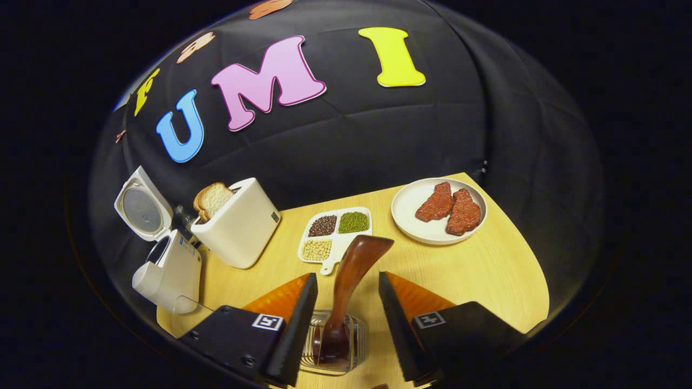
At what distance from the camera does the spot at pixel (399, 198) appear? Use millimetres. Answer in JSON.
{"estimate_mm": 380}
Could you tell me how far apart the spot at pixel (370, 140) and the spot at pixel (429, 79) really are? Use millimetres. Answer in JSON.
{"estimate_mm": 315}
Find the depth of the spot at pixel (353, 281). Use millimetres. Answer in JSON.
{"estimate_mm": 127}
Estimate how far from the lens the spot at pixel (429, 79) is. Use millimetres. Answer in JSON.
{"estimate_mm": 366}
